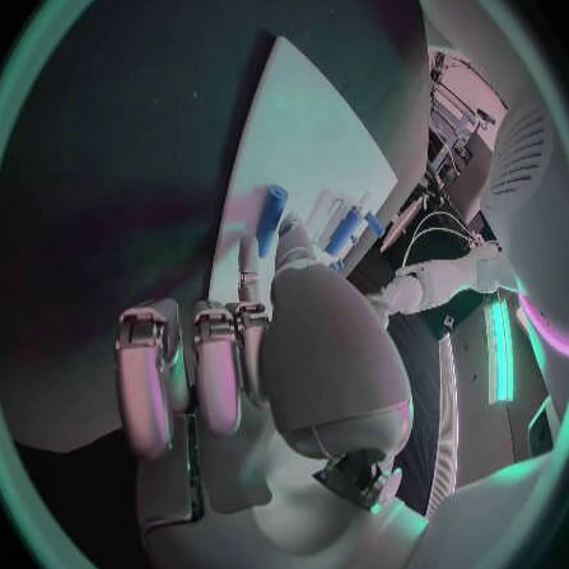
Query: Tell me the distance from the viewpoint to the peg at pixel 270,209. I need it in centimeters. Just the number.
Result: 11.3
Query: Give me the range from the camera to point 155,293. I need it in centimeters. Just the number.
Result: 10.9
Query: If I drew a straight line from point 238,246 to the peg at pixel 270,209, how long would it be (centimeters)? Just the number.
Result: 4.1
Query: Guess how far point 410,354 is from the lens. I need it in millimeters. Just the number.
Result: 1648
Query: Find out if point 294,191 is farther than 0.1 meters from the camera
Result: yes
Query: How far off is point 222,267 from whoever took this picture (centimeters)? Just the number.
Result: 14.1
